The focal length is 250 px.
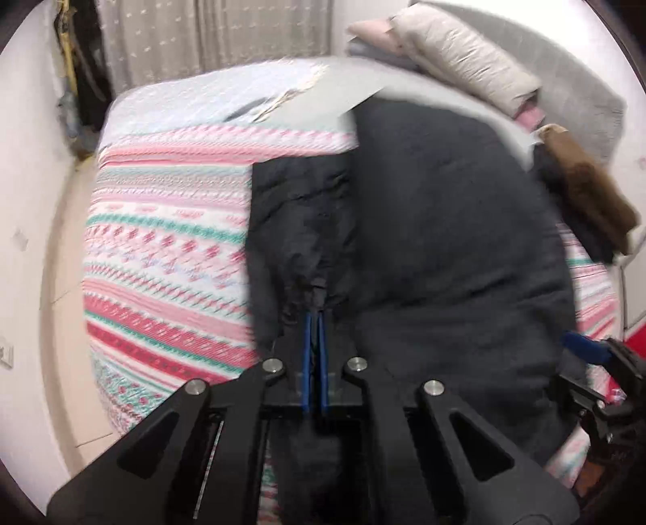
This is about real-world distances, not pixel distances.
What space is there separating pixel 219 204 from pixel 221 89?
2.097 feet

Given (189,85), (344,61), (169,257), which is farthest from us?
(344,61)

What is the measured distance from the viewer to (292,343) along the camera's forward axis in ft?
0.28

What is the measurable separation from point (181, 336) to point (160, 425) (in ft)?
0.49

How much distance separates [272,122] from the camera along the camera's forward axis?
1.512ft

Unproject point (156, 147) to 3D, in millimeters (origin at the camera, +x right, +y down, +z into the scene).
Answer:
(-303, -207, 374)

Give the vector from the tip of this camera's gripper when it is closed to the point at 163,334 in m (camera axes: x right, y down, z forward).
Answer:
(-0.125, 0.030, 0.042)

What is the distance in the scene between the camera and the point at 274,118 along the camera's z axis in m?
0.48

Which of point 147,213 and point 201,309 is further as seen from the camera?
point 147,213

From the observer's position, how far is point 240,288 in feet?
0.70

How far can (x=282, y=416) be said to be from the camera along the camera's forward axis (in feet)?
0.21

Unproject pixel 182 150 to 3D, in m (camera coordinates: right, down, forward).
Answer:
(-0.229, -0.183, 0.362)

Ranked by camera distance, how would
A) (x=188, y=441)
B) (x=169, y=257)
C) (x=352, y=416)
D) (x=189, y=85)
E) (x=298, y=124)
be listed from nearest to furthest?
(x=188, y=441) < (x=352, y=416) < (x=169, y=257) < (x=298, y=124) < (x=189, y=85)

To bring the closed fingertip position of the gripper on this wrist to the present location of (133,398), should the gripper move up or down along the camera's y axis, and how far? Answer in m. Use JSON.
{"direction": "down", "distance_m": 0.077}

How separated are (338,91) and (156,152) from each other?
578mm

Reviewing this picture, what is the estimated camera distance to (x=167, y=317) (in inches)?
7.19

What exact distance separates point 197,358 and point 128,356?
66 millimetres

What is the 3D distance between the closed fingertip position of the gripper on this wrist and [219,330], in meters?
0.10

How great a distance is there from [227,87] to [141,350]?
0.83m

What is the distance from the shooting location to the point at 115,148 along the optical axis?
38.1cm

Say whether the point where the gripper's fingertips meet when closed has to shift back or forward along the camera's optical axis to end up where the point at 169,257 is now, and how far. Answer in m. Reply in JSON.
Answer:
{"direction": "forward", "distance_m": 0.094}

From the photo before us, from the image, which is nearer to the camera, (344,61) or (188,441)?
(188,441)

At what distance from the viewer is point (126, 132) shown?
0.44 meters

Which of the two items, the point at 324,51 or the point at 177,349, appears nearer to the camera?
the point at 177,349

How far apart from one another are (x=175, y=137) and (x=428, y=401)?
1.754 ft

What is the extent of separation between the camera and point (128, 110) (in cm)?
58.4

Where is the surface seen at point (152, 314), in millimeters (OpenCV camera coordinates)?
(-142, 52, 181)
